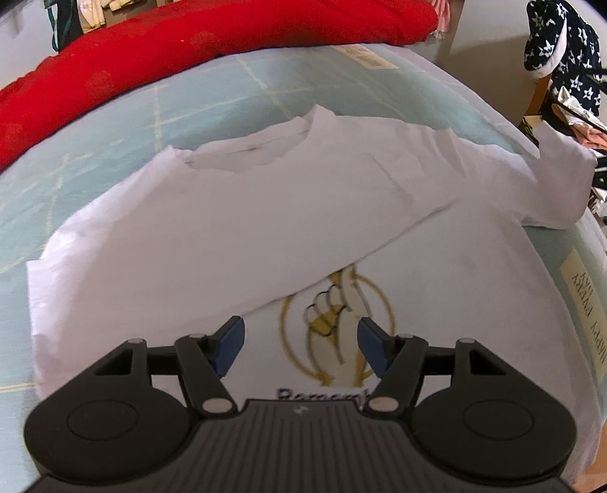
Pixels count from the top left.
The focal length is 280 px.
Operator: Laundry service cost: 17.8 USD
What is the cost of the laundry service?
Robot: The laundry service costs 17.8 USD.
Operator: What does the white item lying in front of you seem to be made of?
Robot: It seems to be made of soft fabric.
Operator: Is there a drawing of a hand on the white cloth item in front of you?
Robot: Yes, there is.
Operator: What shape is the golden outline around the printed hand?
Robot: A circle.
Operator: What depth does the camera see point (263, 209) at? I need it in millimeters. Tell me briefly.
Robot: Measured from the camera, point (263, 209) is 225 mm away.
